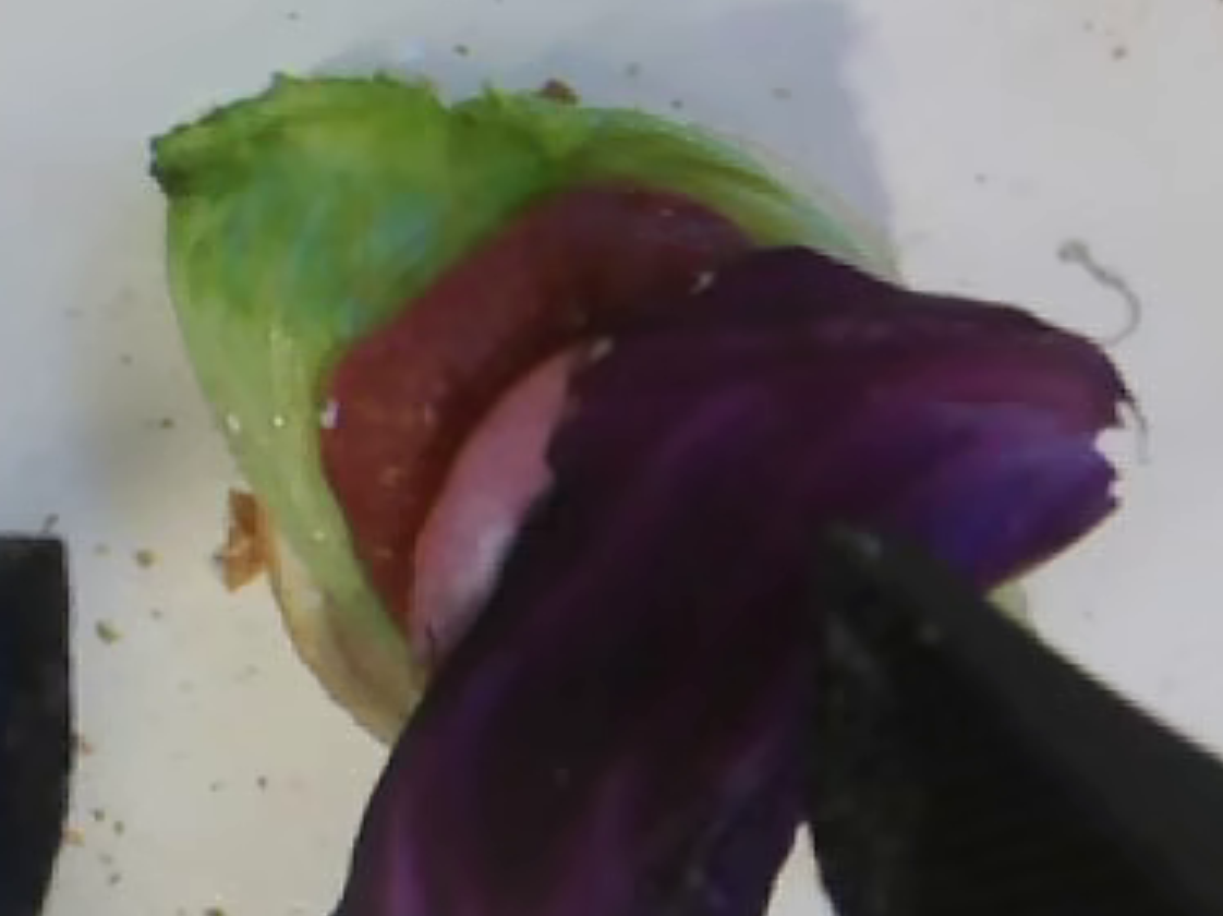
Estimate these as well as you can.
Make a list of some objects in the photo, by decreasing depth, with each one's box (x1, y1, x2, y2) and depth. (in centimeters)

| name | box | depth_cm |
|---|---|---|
| brown crumb | [216, 487, 271, 592] | 21.8 |
| green lettuce leaf | [150, 75, 880, 736] | 18.9 |
| pink ham slice | [320, 186, 752, 658] | 18.1 |

